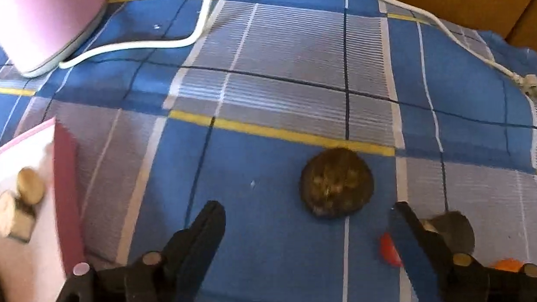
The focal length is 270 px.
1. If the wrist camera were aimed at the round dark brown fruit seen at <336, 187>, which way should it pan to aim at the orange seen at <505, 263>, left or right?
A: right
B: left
A
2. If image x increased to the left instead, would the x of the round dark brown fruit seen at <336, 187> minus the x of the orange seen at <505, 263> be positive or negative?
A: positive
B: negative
A
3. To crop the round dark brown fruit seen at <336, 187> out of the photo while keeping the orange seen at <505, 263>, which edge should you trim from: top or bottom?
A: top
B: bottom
A
